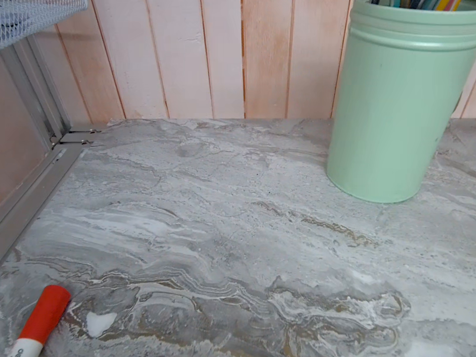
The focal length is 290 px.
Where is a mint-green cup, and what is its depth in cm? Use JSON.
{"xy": [411, 50], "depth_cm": 20.4}
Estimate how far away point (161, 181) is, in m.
0.318
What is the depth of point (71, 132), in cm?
39.9
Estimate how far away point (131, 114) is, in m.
0.420
